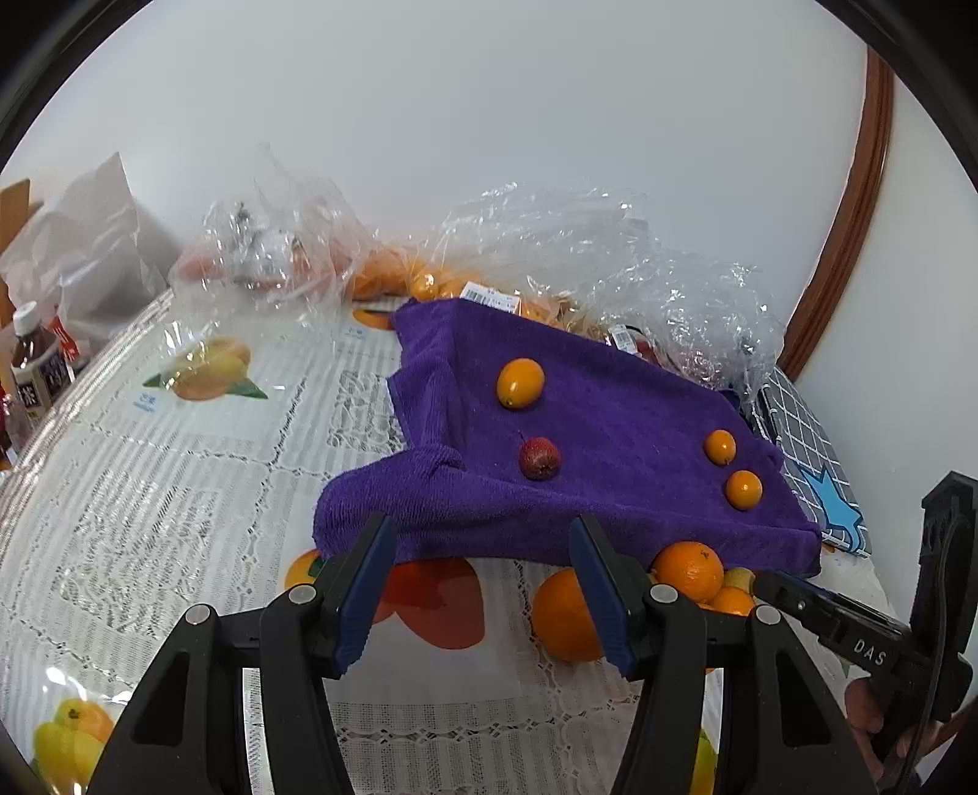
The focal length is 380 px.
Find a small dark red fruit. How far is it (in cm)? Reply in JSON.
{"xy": [538, 454], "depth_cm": 20.9}
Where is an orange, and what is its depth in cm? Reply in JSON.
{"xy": [562, 622], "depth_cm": 12.8}
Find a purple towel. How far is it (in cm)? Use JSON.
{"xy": [626, 423], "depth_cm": 30.9}
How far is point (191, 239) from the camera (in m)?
0.342
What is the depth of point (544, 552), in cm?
17.3
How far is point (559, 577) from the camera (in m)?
0.144
